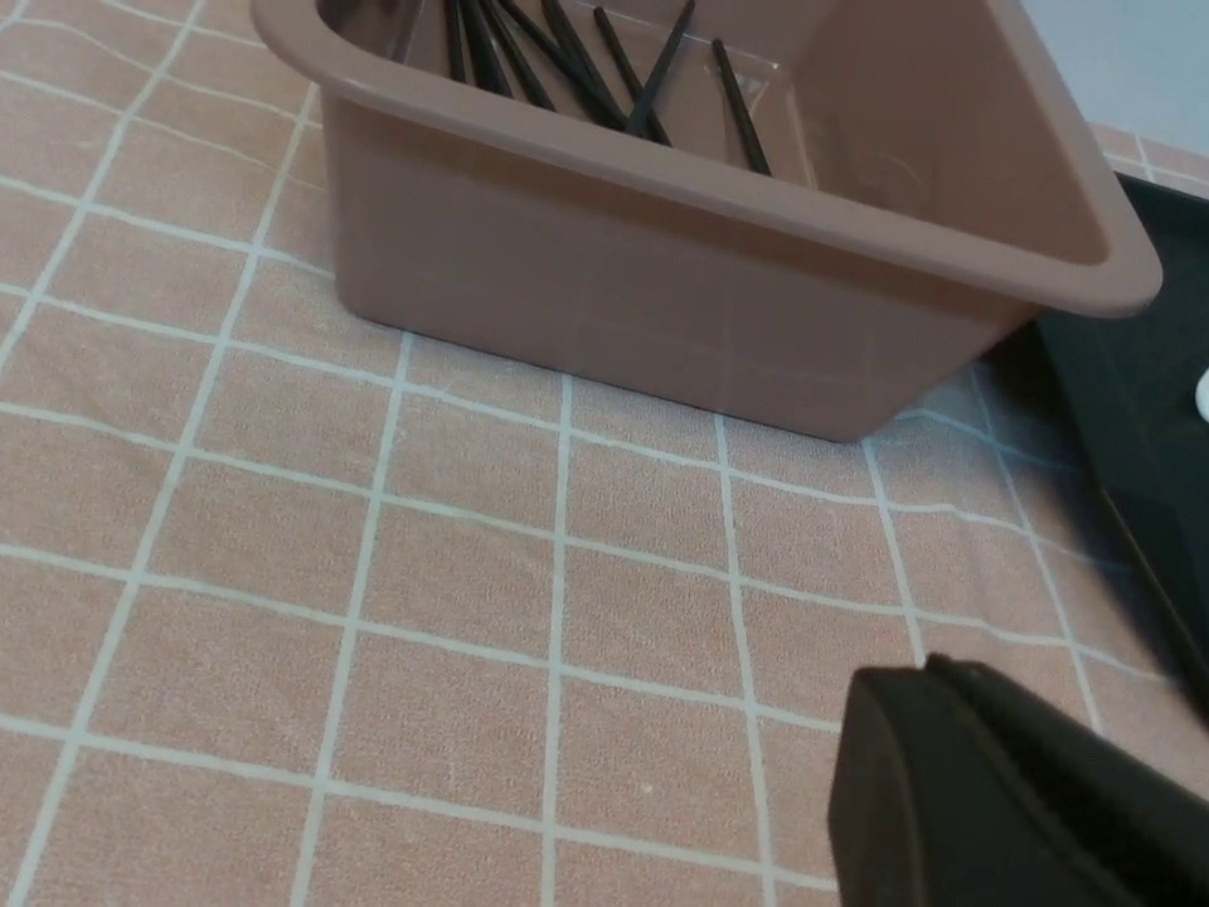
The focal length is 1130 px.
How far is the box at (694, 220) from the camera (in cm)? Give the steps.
Actual span ≈ 20.8 cm
Edge pixels: (333, 220), (1137, 220)
Span in pixels = 1137 - 333 = 804 px
Depth = focal length * actual span / span in pixels = 1130 * 20.8 / 804 = 29.2 cm
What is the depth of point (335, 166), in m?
0.272
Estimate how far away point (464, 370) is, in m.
0.319
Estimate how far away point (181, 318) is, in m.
0.304
